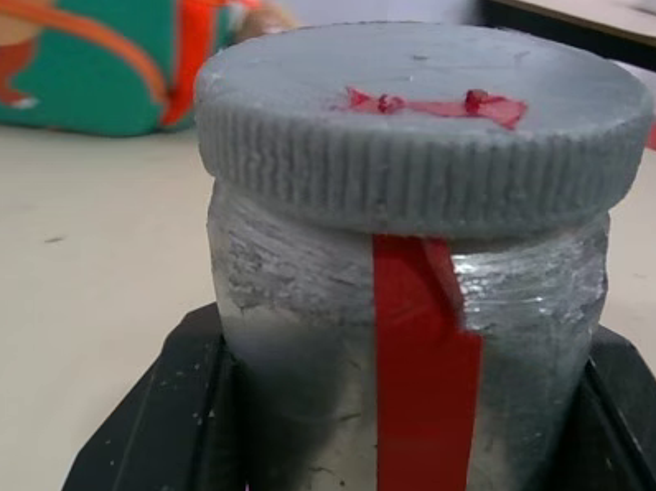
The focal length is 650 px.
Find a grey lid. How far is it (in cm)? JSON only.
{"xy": [406, 173], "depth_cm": 5.6}
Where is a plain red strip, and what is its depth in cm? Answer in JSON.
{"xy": [427, 356], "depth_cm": 6.1}
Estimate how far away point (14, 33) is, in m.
0.425
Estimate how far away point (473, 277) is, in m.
0.060
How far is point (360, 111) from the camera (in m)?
0.059
